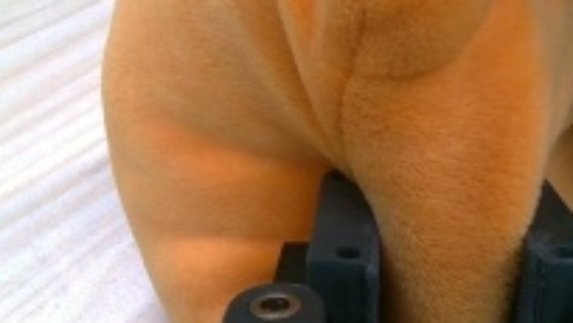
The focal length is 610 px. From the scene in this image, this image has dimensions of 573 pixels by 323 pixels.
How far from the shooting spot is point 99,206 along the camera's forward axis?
0.188 metres

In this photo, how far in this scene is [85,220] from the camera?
0.185 meters

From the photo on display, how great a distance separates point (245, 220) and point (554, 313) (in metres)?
0.051

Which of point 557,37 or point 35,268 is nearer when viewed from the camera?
point 557,37

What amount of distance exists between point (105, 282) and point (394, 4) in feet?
0.430

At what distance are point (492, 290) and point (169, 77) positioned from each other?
0.057 meters

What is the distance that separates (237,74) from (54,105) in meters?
0.142

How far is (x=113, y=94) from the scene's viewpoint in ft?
0.348

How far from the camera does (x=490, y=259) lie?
0.253 ft

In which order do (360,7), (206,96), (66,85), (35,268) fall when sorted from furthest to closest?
(66,85) > (35,268) > (206,96) > (360,7)

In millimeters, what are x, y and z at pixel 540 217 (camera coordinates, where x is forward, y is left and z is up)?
(82, -36, -8)

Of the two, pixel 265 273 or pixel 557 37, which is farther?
pixel 265 273

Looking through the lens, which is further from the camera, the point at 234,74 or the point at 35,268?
the point at 35,268

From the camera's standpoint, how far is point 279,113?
90mm

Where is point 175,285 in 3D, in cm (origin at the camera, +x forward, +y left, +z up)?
(11.4, 2.0, -2.3)

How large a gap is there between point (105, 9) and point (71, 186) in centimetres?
8.7

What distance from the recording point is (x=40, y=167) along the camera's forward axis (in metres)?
0.197

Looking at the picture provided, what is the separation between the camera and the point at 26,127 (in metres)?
0.207

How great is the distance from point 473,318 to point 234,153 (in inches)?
1.75

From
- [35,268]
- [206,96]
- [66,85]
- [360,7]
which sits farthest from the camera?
[66,85]

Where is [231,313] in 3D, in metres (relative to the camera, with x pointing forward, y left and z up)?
(0.071, 0.006, -0.017)

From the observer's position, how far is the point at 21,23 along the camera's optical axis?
0.239m

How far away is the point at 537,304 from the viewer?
2.89 inches
